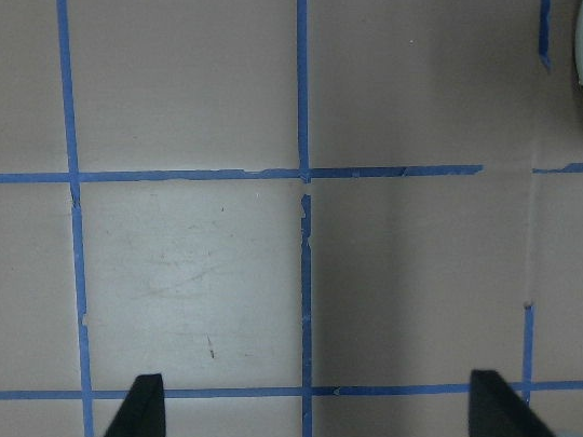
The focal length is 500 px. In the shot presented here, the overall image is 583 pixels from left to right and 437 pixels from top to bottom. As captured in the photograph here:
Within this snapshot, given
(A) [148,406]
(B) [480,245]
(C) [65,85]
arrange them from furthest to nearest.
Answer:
(B) [480,245] → (C) [65,85] → (A) [148,406]

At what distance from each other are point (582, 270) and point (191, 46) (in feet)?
1.536

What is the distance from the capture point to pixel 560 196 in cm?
52.9

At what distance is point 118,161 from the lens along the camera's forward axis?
0.506 m

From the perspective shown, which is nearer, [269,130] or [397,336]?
[269,130]

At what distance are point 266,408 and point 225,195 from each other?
0.777 ft

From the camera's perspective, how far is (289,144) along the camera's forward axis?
20.08 inches

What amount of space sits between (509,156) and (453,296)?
156 mm

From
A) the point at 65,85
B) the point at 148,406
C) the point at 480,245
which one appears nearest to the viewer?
the point at 148,406

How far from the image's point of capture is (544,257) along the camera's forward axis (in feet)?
1.765

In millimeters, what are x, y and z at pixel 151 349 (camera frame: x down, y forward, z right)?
(140, 536, -150)

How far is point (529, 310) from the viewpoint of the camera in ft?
1.792

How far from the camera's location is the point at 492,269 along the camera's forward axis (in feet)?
1.764

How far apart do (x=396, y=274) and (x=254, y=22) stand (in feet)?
0.975

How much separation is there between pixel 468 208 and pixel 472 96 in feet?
0.376

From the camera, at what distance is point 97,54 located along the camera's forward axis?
1.606 ft

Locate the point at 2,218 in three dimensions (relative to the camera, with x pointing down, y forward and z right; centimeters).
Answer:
(0.0, 51.0, -30.0)

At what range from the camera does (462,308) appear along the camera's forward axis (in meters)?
0.543

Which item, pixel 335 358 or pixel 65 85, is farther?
pixel 335 358

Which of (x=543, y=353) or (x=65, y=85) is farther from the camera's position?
(x=543, y=353)

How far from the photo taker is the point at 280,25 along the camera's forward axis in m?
0.492

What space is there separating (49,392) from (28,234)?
0.174m

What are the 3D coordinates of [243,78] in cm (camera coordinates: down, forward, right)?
(-14.1, 49.8, -4.8)
